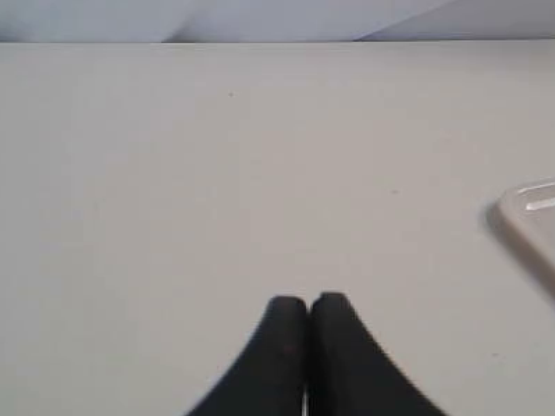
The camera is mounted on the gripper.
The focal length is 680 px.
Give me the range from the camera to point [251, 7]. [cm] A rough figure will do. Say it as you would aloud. sixty-five centimetres
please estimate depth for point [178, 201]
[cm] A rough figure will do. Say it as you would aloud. forty-five centimetres
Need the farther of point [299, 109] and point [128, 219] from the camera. point [299, 109]
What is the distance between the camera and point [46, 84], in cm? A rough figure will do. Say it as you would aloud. sixty centimetres
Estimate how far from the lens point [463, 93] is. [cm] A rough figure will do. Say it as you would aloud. fifty-eight centimetres
